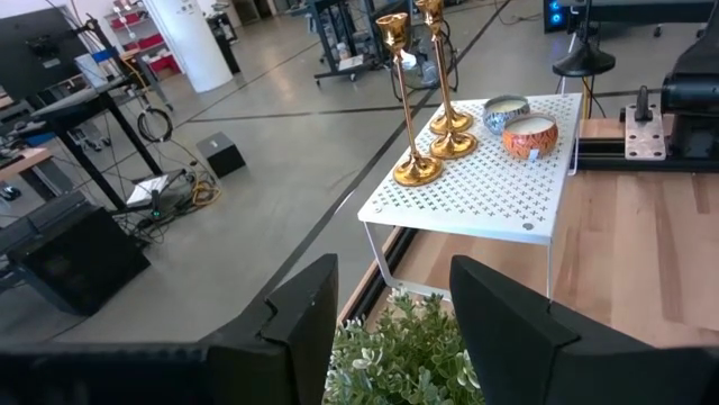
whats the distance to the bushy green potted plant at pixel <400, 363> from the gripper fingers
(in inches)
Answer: 6.8 in.
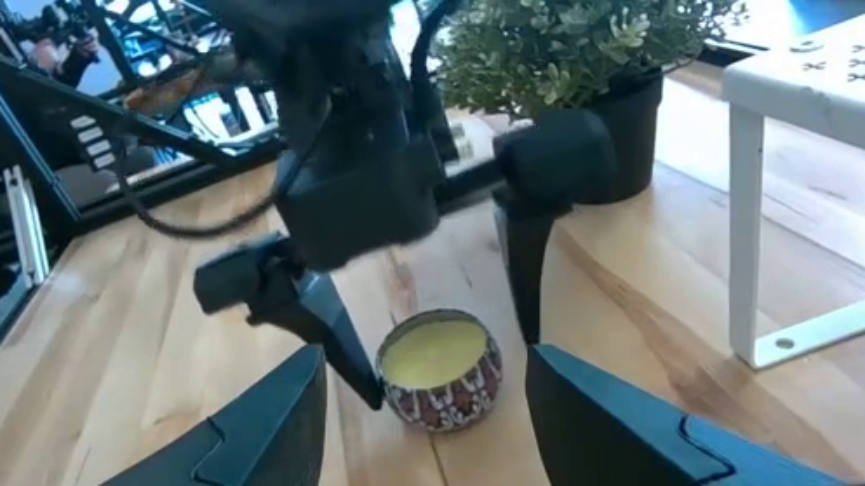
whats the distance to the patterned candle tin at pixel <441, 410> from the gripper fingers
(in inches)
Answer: 6.3 in.
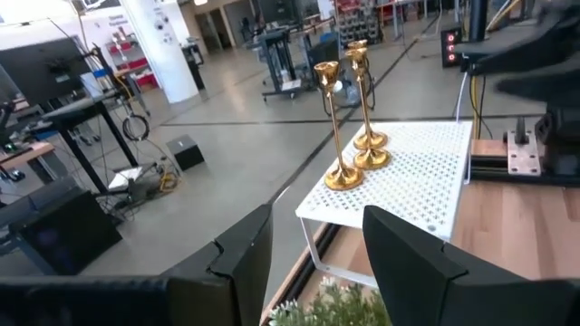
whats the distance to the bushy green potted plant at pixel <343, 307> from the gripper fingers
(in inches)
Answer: 8.0 in.
